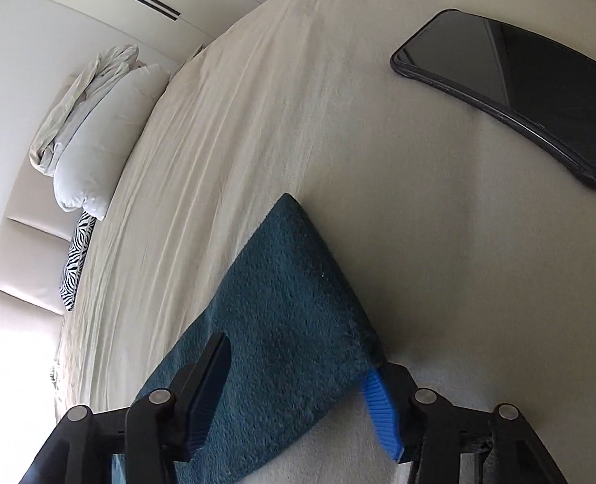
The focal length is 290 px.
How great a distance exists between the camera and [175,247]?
23.6 centimetres

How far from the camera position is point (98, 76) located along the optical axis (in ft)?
2.46

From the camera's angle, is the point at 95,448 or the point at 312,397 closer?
the point at 95,448

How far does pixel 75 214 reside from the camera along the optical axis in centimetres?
130.6

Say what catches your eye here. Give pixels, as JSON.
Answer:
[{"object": "black phone", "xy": [524, 95]}]

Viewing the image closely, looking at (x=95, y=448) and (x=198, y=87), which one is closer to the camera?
(x=95, y=448)

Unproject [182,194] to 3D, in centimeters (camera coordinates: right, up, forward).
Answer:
(-11.0, 4.7, 26.4)

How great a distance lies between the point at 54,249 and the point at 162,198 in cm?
155.4

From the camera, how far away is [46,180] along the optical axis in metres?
1.18

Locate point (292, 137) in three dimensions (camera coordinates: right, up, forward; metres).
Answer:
(-0.003, 0.068, 0.183)

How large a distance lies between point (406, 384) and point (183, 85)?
716mm

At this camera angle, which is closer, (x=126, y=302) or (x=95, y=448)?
(x=95, y=448)

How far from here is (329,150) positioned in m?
0.15

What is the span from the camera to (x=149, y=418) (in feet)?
0.19

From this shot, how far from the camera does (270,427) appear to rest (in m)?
0.11

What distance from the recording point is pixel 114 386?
269 mm

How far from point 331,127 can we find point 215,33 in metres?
1.72
